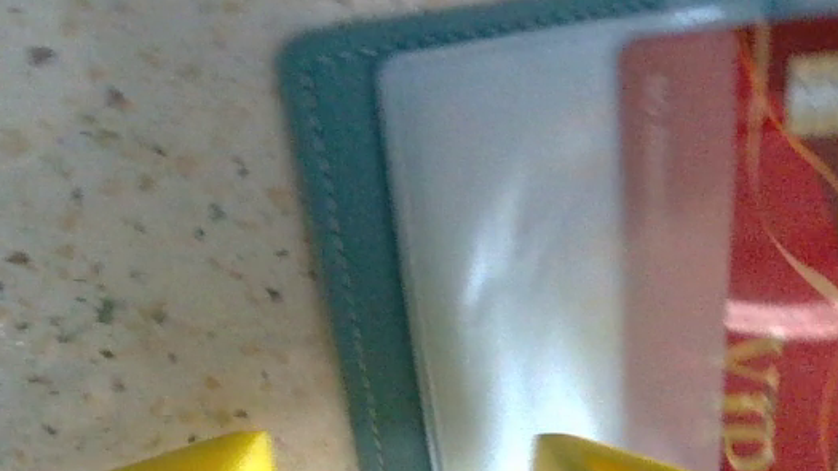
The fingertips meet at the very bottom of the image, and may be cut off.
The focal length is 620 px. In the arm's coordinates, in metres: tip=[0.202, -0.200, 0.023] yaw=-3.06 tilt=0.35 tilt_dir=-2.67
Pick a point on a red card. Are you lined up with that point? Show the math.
Red card: at (792, 284)
Where the gripper would land: (374, 410)
Error right in the picture ≈ 0.080 m
Error up in the picture ≈ 0.016 m
Picture right, in the arm's axes = (cos(yaw), sin(yaw)) = (cos(-3.06), sin(-3.06)) = (-0.997, -0.082)
Picture up, in the arm's axes = (-sin(yaw), cos(yaw)) = (0.082, -0.997)
Move = error right * picture right + error up * picture up = 0.080 * (-0.997, -0.082) + 0.016 * (0.082, -0.997) = (-0.078, -0.023) m
Goal = tip + move = (0.202, -0.200) + (-0.078, -0.023) = (0.124, -0.223) m
Length of the move = sqrt((-0.078)^2 + (-0.023)^2) = 0.081 m
Lined up (within 0.02 m)? 0.081 >= 0.02, so no
